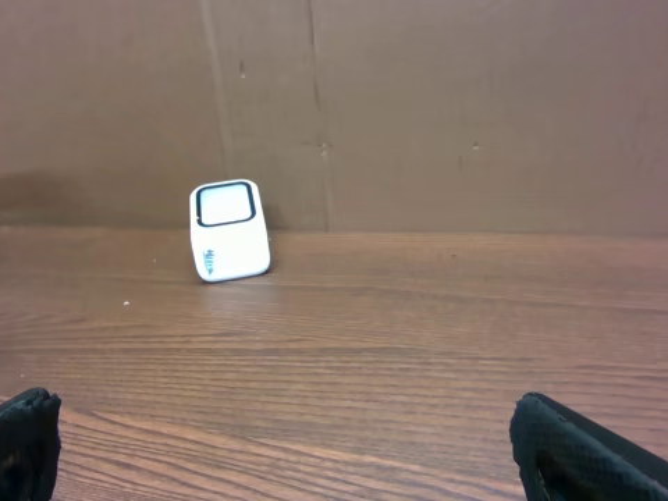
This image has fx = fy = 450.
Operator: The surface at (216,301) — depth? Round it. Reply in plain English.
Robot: Looking through the camera, the surface at (216,301) is about 50 cm away.
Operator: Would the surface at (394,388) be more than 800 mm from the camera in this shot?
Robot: No
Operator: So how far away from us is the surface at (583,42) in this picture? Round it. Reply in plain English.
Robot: The depth of the surface at (583,42) is 50 cm.
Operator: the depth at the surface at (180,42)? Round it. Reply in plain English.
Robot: The surface at (180,42) lies at roughly 59 cm from the camera.
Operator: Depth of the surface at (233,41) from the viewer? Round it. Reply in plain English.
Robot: From the lens, the surface at (233,41) is about 57 cm away.
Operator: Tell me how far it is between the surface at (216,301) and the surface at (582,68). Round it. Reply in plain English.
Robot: The real-world distance between the surface at (216,301) and the surface at (582,68) is approximately 48 cm.
